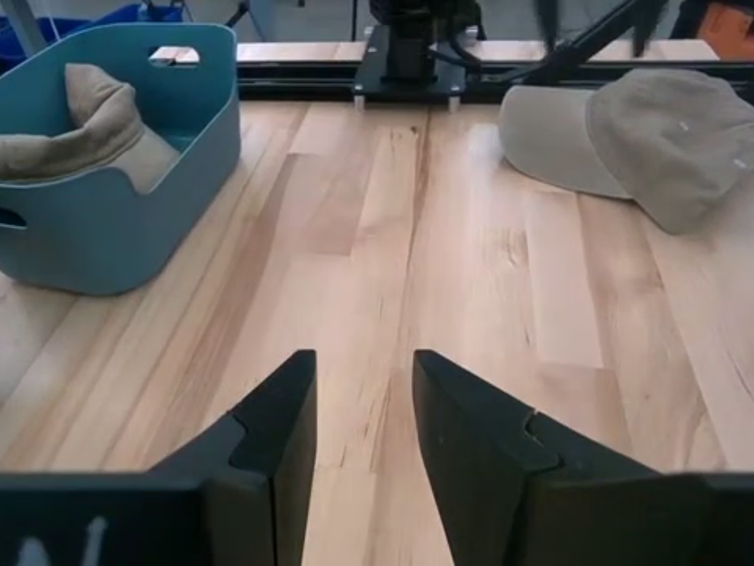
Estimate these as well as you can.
Along its longest axis, how long is the hat at pixel 657,140? It's 22 cm long.
Who's closer to the camera, the hat at pixel 657,140 or the blue bin at pixel 85,235? The blue bin is closest.
